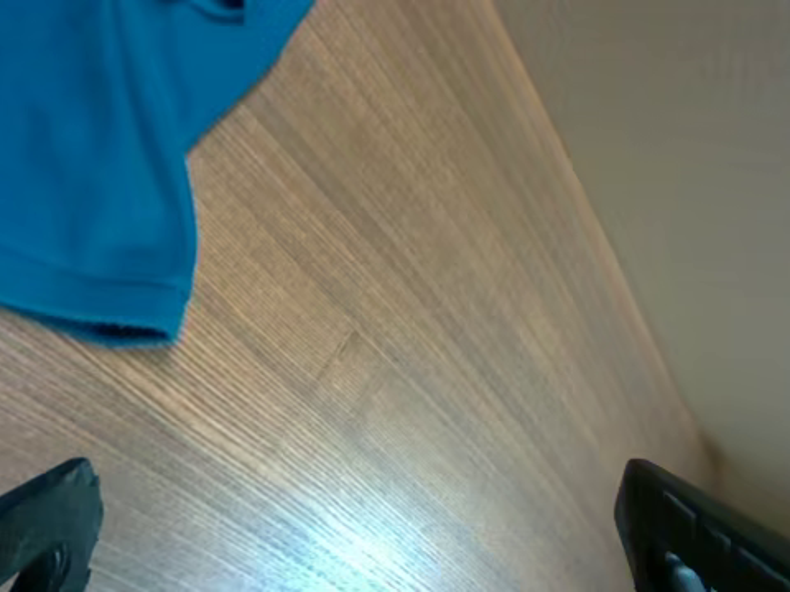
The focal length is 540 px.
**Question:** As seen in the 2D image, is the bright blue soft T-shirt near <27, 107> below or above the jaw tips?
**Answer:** The bright blue soft T-shirt near <27, 107> appears above the jaw tips in the 2D image.

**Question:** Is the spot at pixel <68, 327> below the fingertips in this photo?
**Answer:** No.

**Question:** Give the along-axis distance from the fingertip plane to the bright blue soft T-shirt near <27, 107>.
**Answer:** Estimated 126 millimetres.

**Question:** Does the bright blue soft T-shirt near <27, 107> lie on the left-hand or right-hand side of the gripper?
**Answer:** Left!

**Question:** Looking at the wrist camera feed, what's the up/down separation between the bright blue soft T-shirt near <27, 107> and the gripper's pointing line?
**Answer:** Looks like 50 millimetres up.

